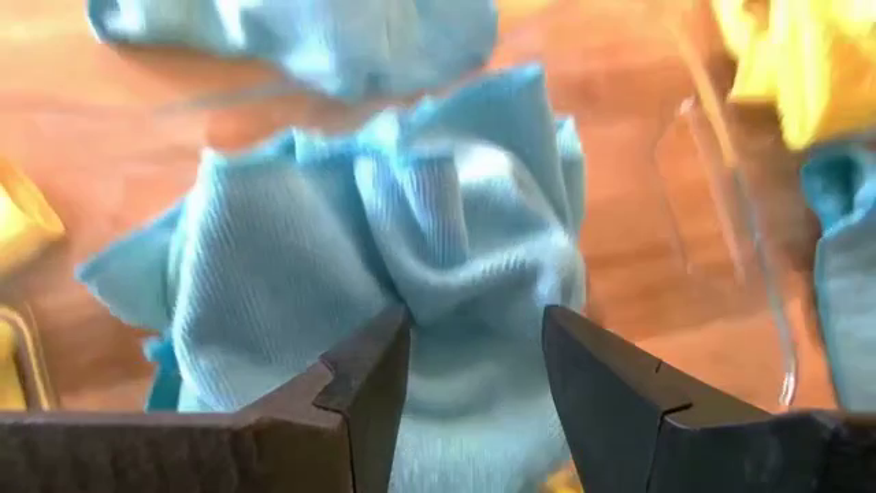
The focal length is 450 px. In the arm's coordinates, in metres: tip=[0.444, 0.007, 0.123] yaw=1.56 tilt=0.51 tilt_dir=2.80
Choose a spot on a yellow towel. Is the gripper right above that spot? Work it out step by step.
Yellow towel: at (801, 41)
Where the gripper would land: (452, 323)
Offset right in the picture ≈ 0.202 m
Offset up in the picture ≈ 0.148 m
Picture right, in the arm's axes = (cos(yaw), sin(yaw)) = (cos(1.56), sin(1.56)) = (0.011, 1.000)
Picture up, in the arm's axes = (-sin(yaw), cos(yaw)) = (-1.000, 0.011)
Move = offset right × picture right + offset up × picture up = 0.202 × (0.011, 1.000) + 0.148 × (-1.000, 0.011) = (-0.146, 0.204) m
Goal = tip + move = (0.444, 0.007) + (-0.146, 0.204) = (0.298, 0.211) m
Distance to move = √((-0.146)² + 0.204²) = 0.251 m
Lined up (within 0.02 m)? 0.251 ≥ 0.02, so no
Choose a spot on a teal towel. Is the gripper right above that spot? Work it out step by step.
Teal towel: at (838, 175)
Where the gripper would land: (452, 323)
Offset right in the picture ≈ 0.261 m
Offset up in the picture ≈ 0.087 m
Picture right, in the arm's axes = (cos(yaw), sin(yaw)) = (cos(1.56), sin(1.56)) = (0.011, 1.000)
Picture up, in the arm's axes = (-sin(yaw), cos(yaw)) = (-1.000, 0.011)
Move = offset right × picture right + offset up × picture up = 0.261 × (0.011, 1.000) + 0.087 × (-1.000, 0.011) = (-0.084, 0.262) m
Goal = tip + move = (0.444, 0.007) + (-0.084, 0.262) = (0.360, 0.269) m
Distance to move = √((-0.084)² + 0.262²) = 0.275 m
Lined up (within 0.02 m)? 0.275 ≥ 0.02, so no
